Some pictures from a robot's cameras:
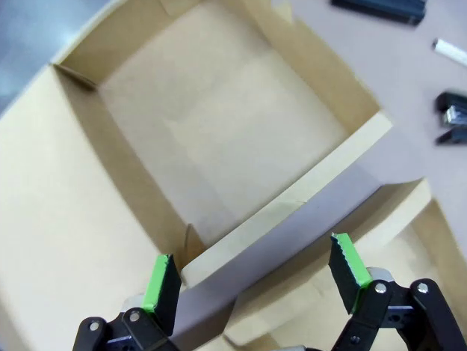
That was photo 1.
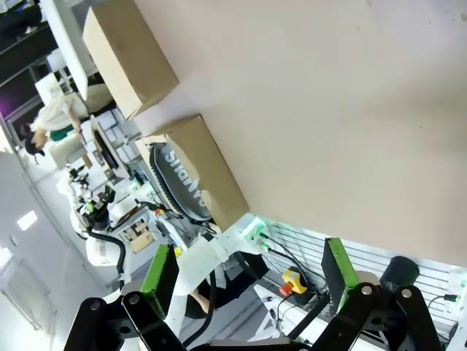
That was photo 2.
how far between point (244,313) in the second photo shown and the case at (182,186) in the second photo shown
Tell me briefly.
Around 431.0 centimetres, point to point.
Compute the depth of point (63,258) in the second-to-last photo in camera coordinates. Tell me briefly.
About 18.0 centimetres.
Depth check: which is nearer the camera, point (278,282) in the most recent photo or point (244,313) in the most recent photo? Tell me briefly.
Point (278,282) in the most recent photo, I think.
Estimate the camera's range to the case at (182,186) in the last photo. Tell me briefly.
Looks like 59.3 centimetres.
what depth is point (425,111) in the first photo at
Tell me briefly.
That's 24.5 centimetres.
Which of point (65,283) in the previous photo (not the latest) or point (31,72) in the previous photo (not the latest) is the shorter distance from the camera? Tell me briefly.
Point (65,283) in the previous photo (not the latest).
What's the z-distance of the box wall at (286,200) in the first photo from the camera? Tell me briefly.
Roughly 17.1 centimetres.
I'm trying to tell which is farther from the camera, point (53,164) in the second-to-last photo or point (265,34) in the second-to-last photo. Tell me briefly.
Point (265,34) in the second-to-last photo is further away.
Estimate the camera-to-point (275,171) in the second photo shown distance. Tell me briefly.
Estimated at 42.3 centimetres.
